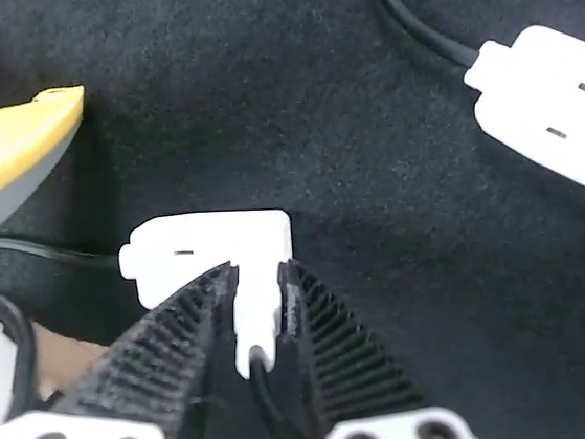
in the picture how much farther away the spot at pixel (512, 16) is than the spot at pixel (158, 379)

1.6 in

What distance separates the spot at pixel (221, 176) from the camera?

6.0 in

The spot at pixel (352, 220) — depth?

5.9 in

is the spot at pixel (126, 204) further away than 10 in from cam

no

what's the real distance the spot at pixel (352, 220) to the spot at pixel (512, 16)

2.8 in

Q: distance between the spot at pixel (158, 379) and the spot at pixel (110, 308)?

3.7 in

